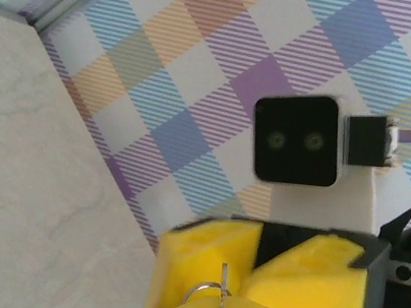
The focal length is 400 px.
Q: What's the depth of pixel (251, 255) in this frame? Give it in cm. Format: JSON
A: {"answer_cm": 15.6}
Q: Please tell me the depth of pixel (131, 272) as seen from the camera. Give it in cm. Format: JSON
A: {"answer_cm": 60.8}
Q: Need the closer of pixel (388, 94) and pixel (169, 114) to the camera. Format: JSON
A: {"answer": "pixel (388, 94)"}
Q: Checking: how far is pixel (180, 171) from my camera right now? Give it in cm. Format: JSON
A: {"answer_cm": 73.9}
Q: Distance from pixel (67, 42) to pixel (169, 114)? Give it in cm. Format: JSON
A: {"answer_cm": 25.6}
Q: depth of pixel (67, 42)
Give it in cm. Format: JSON
A: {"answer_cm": 79.5}
Q: Tell me the distance between the camera and pixel (243, 70). Give it in cm. Format: JSON
A: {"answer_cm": 69.7}
